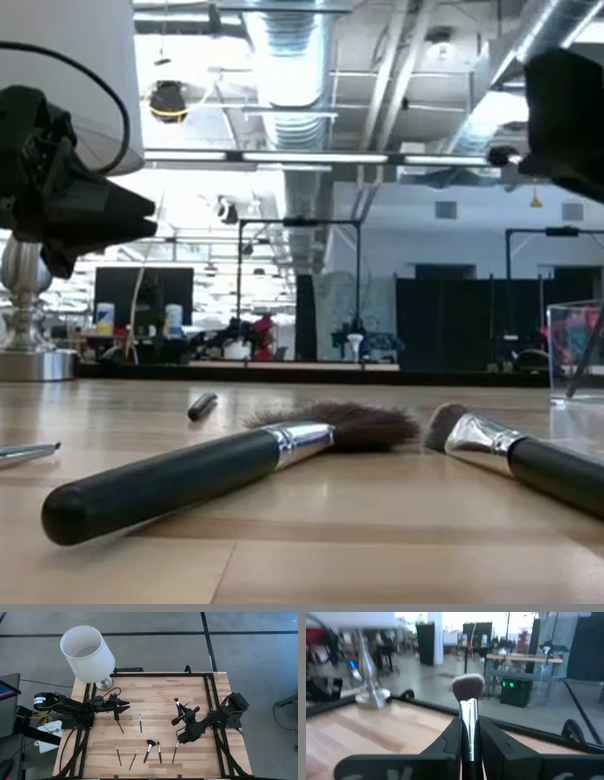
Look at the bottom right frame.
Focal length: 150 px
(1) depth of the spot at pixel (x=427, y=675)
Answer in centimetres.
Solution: 469.6 cm.
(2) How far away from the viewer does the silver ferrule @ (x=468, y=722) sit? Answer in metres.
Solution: 0.097 m.
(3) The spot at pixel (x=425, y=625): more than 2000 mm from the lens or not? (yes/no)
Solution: Yes.
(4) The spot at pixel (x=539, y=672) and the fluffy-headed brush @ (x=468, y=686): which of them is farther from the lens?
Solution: The spot at pixel (x=539, y=672).
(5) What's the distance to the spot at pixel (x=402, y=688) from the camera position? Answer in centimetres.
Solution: 346.5 cm.
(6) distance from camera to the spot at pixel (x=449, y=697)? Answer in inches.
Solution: 120.2 in.
